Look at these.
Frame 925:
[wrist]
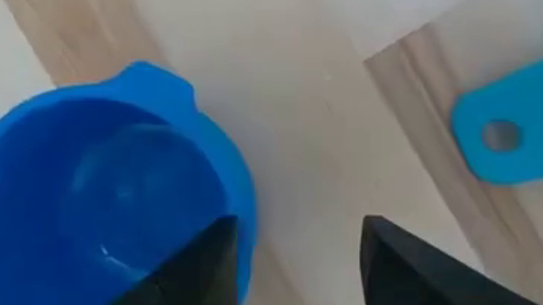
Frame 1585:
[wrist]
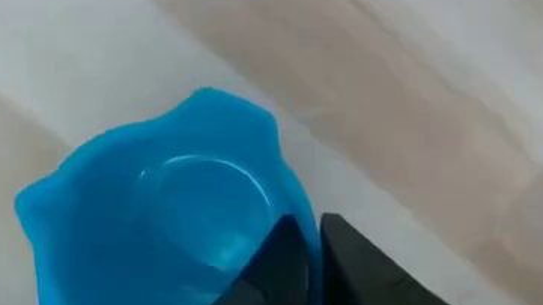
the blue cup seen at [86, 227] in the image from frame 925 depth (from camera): 152 mm.
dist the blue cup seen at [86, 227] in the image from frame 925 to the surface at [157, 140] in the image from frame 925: 36 mm.
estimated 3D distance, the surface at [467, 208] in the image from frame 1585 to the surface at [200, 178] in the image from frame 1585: 78 mm.
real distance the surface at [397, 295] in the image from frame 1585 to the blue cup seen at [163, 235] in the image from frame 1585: 66 mm.
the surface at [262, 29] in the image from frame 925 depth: 152 mm.
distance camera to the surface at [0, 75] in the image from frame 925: 166 mm.
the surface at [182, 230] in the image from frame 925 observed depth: 151 mm.
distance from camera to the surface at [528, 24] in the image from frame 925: 141 mm.
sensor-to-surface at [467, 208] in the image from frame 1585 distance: 143 mm.
